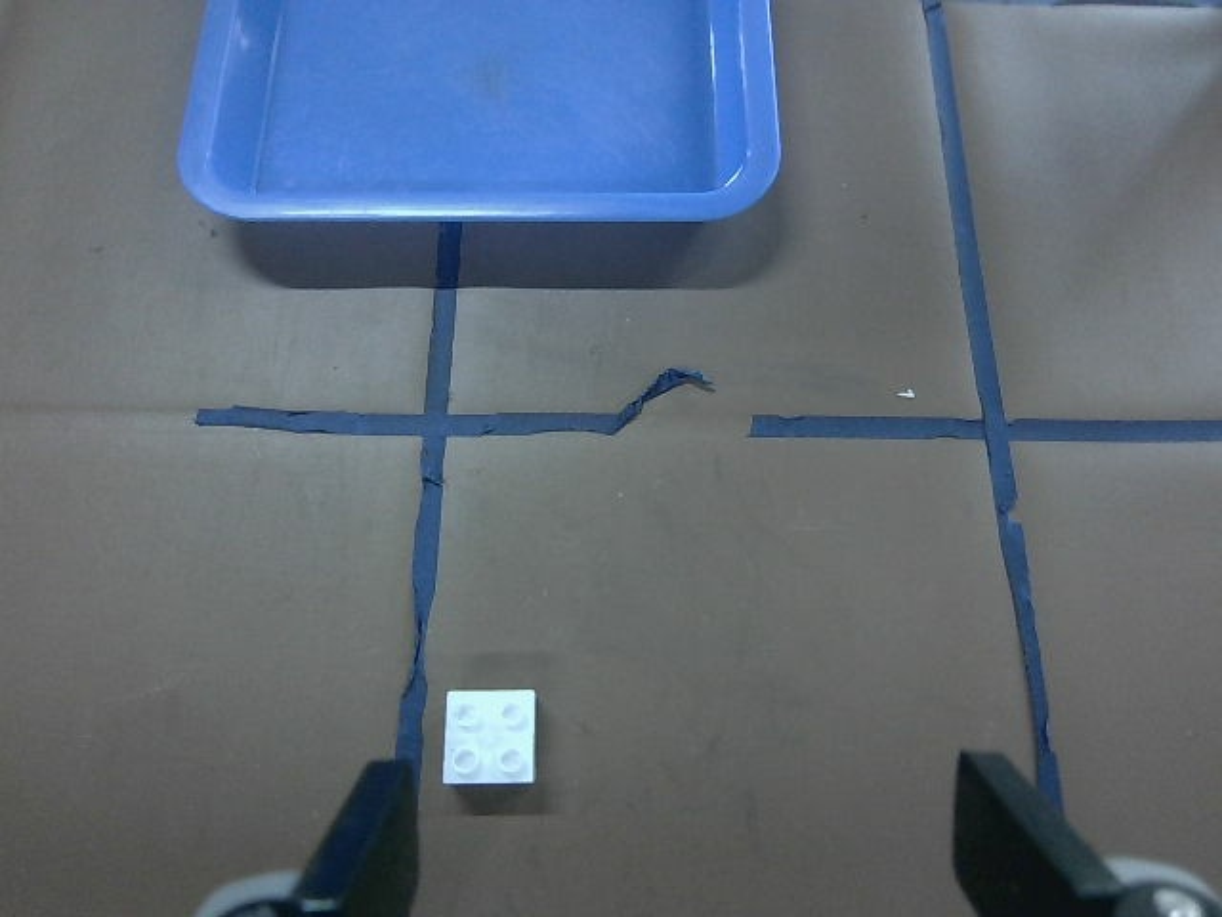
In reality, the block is 1.2 inches wide.
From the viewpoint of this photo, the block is 12.5 inches away.
